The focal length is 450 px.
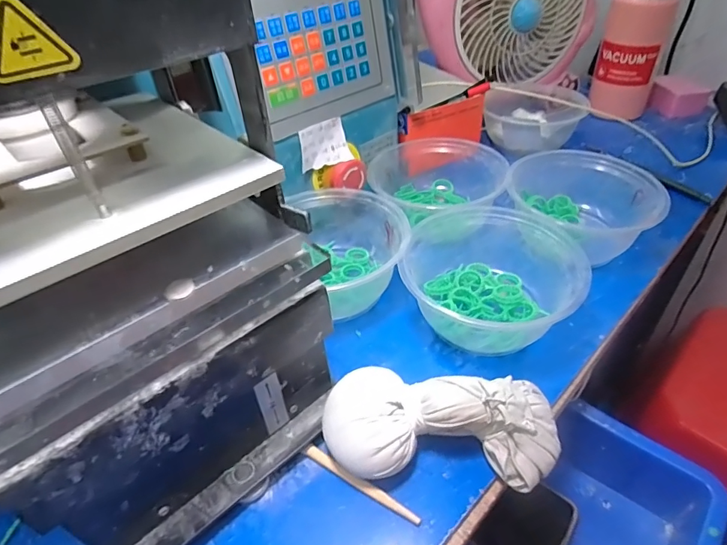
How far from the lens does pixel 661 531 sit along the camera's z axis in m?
0.352

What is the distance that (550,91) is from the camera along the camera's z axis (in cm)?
61.4

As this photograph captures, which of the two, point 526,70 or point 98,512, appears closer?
point 98,512

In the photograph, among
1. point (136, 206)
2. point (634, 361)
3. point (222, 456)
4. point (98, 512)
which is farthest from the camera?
point (634, 361)

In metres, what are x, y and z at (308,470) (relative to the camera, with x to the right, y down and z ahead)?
(-0.033, 0.123, 0.283)

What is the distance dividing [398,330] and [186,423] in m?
0.181

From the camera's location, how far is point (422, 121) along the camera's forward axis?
507 millimetres

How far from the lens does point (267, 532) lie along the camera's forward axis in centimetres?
25.9

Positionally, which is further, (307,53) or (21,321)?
(307,53)

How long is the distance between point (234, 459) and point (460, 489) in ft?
0.445

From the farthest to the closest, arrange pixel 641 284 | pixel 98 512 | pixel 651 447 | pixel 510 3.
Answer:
pixel 510 3 > pixel 641 284 > pixel 651 447 > pixel 98 512

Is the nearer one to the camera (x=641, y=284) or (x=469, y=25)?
(x=641, y=284)

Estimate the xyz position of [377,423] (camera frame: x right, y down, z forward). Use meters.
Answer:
(0.009, 0.087, 0.261)

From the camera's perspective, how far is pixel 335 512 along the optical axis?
264mm

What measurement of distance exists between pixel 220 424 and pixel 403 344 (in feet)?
0.501

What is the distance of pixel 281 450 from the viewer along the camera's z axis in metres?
0.279

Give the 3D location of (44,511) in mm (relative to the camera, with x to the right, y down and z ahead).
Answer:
(-129, 97, 193)

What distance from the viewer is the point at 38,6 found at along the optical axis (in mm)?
127

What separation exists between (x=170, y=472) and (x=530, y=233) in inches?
11.96

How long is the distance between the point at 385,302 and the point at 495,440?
0.515ft

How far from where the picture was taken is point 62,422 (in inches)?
5.97

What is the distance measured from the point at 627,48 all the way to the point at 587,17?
73mm

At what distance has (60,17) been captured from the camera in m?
0.131
